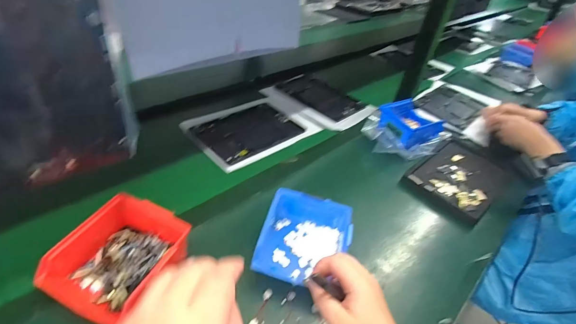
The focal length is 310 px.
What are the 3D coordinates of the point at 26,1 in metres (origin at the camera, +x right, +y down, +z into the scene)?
(-0.193, -0.119, 0.227)

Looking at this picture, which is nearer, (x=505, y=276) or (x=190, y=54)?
(x=505, y=276)

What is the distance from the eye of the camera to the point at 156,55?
90.7cm

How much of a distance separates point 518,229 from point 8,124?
0.925 metres

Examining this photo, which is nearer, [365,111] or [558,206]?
[558,206]

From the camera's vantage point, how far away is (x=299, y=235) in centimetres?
51.1

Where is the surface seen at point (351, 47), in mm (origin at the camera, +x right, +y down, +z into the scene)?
(381, -688, 1862)

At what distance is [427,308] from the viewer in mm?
445

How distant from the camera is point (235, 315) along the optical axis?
21.2 centimetres

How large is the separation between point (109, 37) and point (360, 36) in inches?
68.93

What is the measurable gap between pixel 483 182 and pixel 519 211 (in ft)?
0.323

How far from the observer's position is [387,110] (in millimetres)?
735

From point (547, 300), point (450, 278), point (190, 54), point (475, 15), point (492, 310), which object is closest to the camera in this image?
point (450, 278)

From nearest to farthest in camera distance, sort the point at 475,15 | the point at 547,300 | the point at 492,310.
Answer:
the point at 547,300 → the point at 492,310 → the point at 475,15

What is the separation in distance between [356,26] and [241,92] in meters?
1.217

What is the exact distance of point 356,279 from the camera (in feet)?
1.019

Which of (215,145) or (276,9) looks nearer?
(215,145)

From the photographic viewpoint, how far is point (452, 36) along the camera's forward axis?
160.6cm

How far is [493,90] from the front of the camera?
1165mm

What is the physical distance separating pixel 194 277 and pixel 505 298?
827mm

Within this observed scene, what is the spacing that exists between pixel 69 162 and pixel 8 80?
0.342ft

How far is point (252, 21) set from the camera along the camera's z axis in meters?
0.892

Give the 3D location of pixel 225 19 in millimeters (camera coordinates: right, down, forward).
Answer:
(-181, -414, 898)
